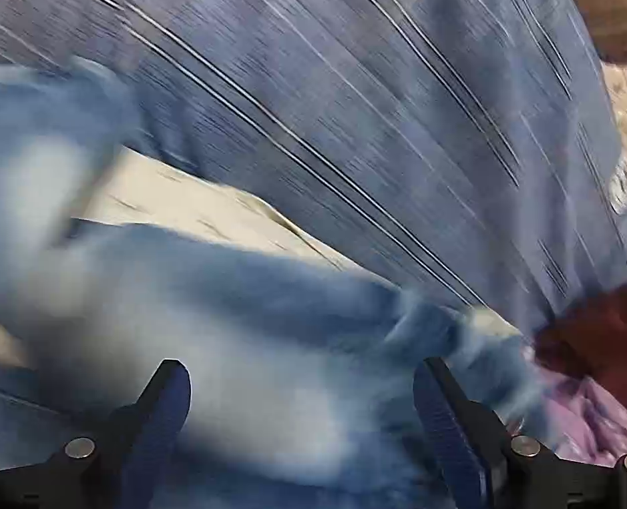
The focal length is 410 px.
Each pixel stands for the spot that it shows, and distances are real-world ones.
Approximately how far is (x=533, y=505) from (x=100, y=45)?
0.28 metres

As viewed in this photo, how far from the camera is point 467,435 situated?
8.2cm

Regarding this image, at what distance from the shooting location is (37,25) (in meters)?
0.19

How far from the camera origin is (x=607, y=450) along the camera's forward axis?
53.2 centimetres

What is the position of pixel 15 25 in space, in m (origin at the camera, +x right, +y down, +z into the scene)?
(-0.187, -0.145, 0.180)

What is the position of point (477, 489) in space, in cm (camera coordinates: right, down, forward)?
(3.4, 4.8, 7.1)

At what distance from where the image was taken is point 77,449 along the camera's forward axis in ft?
0.23

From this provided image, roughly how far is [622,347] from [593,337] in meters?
0.07

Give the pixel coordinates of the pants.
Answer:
[229, 336]

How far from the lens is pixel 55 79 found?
207 millimetres

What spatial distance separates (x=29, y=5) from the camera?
0.18 meters

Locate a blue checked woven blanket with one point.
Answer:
(296,69)

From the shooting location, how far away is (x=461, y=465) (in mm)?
81

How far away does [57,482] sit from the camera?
0.195 feet
